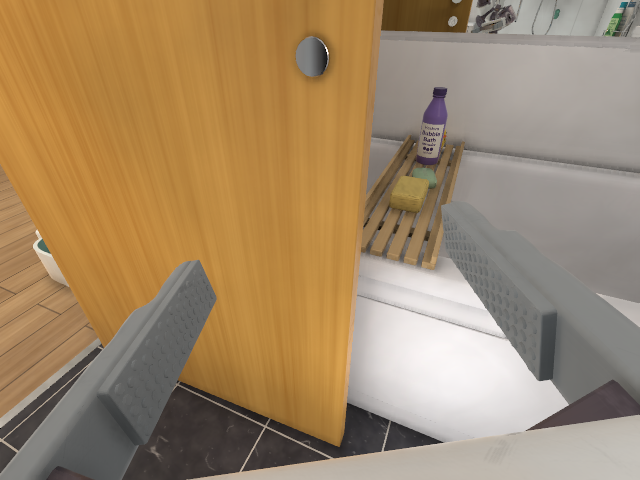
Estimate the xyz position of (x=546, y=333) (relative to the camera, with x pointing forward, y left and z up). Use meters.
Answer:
(0.075, -0.051, -0.021)

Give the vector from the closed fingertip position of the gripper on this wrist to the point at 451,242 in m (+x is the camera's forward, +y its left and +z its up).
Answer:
(-0.016, -0.051, 0.006)

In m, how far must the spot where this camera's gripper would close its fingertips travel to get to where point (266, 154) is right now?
0.347

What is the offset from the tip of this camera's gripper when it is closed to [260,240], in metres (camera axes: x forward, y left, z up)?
(0.408, 0.099, 0.006)

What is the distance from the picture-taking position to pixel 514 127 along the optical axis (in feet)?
3.367

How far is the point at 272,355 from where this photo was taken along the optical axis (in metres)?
0.728

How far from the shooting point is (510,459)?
0.126 feet

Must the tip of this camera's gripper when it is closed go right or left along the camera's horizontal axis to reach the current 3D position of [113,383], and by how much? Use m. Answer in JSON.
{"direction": "left", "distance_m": 0.054}

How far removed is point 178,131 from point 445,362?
662 millimetres

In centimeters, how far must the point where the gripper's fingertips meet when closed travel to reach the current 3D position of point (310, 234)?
36.3

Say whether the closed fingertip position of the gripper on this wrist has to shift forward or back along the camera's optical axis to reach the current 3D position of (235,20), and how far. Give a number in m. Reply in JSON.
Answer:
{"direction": "forward", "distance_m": 0.235}

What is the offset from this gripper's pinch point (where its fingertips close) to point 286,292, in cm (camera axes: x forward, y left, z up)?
(45.4, 6.0, -8.7)

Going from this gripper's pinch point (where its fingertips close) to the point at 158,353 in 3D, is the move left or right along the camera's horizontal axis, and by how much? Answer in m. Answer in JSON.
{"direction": "left", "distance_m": 0.052}

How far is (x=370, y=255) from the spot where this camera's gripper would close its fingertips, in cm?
49.8

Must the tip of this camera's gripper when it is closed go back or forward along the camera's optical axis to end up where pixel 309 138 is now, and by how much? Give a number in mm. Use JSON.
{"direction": "forward", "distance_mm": 279}

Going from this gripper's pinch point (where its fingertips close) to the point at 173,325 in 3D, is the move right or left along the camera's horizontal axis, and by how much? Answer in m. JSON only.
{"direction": "left", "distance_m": 0.052}

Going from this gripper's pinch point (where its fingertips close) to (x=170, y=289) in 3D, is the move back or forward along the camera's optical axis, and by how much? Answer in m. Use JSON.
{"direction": "back", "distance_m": 0.019}

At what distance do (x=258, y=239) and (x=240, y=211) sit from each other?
55 millimetres

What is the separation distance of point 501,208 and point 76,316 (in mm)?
1517

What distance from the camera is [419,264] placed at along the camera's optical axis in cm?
61.3
